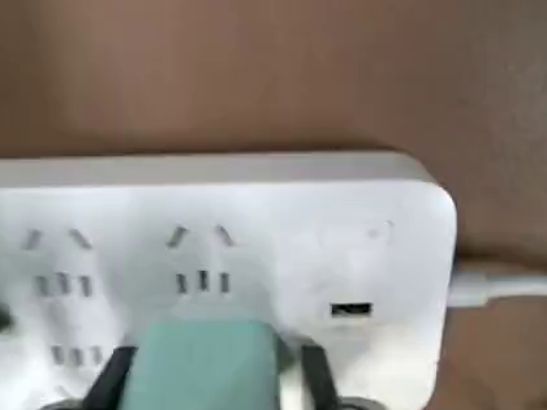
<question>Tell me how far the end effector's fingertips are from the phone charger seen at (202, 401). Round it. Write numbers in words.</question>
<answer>four centimetres</answer>
